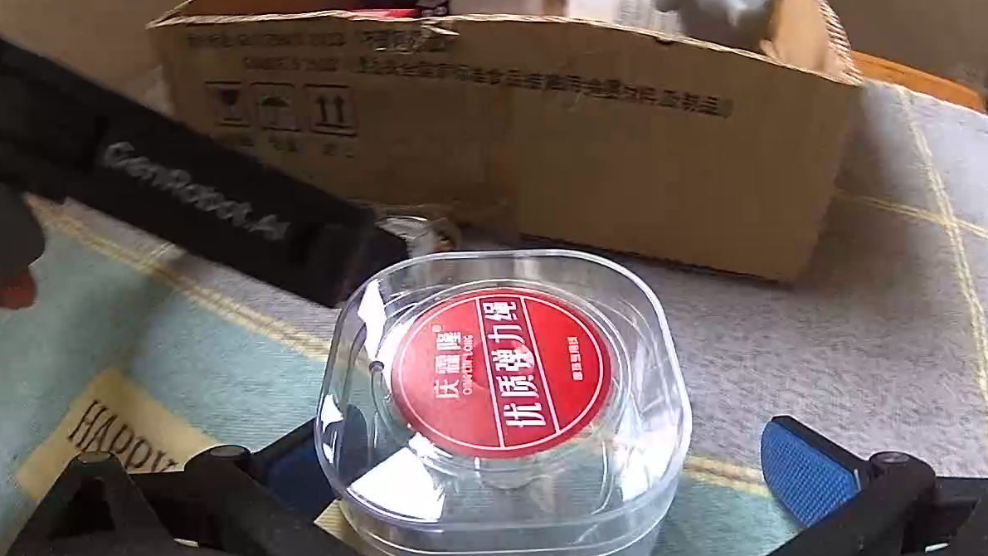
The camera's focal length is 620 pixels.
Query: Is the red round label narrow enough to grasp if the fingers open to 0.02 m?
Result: No.
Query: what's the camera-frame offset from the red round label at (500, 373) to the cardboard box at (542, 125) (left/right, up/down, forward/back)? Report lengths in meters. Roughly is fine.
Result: 0.01 m to the right, 0.06 m up and 0.07 m forward.
